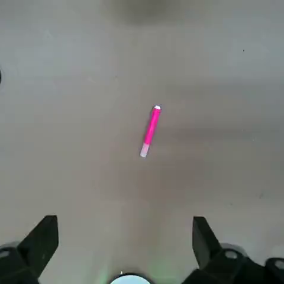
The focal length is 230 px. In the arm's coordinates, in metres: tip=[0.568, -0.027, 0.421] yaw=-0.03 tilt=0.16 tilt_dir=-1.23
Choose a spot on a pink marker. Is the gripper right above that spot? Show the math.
Pink marker: pixel (150, 130)
Where the gripper would land: (127, 118)
Gap right in the image ≈ 0.056 m
Gap up in the image ≈ -0.027 m
Image right, in the arm's axes = (cos(yaw), sin(yaw)) = (cos(-0.03), sin(-0.03)) = (1.000, -0.030)
Image up, in the arm's axes = (-sin(yaw), cos(yaw)) = (0.030, 1.000)
Move = gap right × image right + gap up × image up = 0.056 × (1.000, -0.030) + (-0.027) × (0.030, 1.000) = (0.055, -0.029) m
Goal = tip + move = (0.568, -0.027) + (0.055, -0.029) = (0.623, -0.056) m
Length of the move = √(0.055² + (-0.029)²) = 0.062 m
Lined up (within 0.02 m)? 0.062 ≥ 0.02, so no
